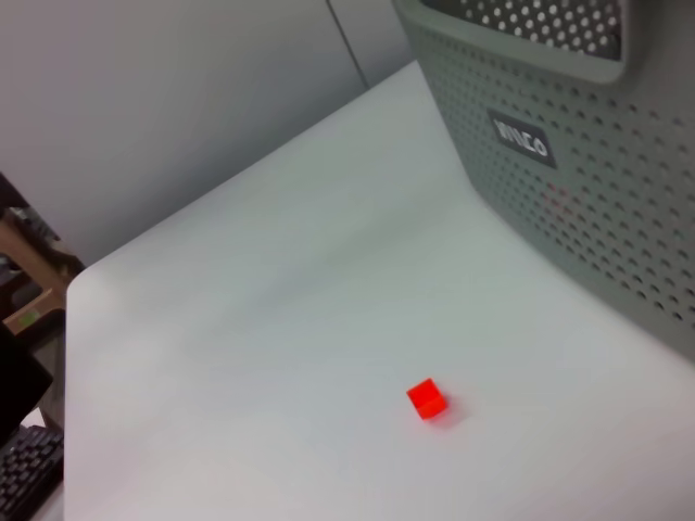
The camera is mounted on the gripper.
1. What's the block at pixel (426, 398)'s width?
16 mm
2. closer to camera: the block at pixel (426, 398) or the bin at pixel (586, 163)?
the bin
